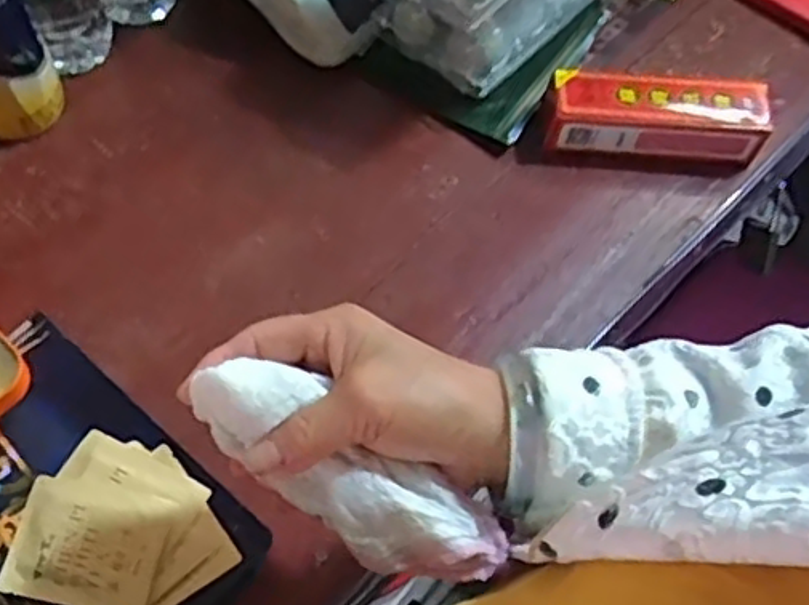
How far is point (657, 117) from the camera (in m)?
0.540
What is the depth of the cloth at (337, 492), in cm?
35.4
